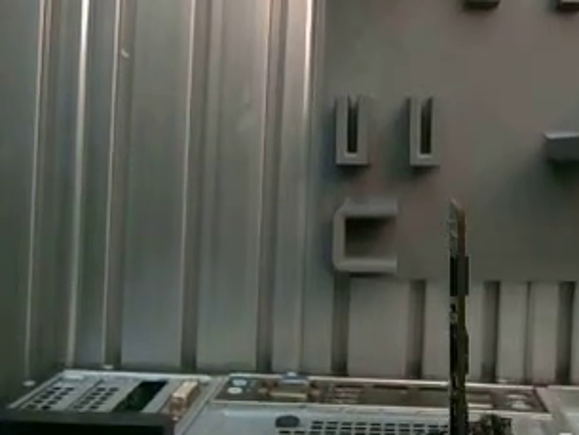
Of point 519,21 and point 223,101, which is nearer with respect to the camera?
point 519,21

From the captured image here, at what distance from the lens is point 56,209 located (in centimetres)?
41.6

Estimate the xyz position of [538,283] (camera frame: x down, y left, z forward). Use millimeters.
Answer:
(35, -131, 386)

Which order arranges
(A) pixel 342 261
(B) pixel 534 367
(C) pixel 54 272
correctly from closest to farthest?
1. (A) pixel 342 261
2. (B) pixel 534 367
3. (C) pixel 54 272

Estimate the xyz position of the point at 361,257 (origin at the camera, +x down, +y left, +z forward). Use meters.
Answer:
(0.019, -0.036, 0.366)

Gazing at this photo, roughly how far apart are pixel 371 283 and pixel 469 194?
2.73 inches

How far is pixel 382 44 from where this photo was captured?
0.38 metres

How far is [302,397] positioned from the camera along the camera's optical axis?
0.36 metres

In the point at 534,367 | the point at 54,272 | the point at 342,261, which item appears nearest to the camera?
the point at 342,261

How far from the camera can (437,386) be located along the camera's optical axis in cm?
38.2

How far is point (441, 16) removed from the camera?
376 mm

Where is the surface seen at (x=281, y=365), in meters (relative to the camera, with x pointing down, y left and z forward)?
(0.077, 0.003, 0.406)

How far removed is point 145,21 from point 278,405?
0.21 m

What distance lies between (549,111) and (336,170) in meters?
0.12

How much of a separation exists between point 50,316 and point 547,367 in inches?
10.31

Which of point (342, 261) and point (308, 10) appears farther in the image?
point (308, 10)

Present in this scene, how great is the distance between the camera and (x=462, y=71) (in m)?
0.38

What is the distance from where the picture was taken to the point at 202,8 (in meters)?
0.40

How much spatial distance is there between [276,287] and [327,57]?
123 millimetres

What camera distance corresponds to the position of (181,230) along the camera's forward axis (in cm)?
40.8

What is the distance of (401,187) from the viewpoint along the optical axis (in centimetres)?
38.6

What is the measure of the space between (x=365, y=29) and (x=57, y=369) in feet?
0.78

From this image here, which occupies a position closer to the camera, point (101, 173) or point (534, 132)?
point (534, 132)
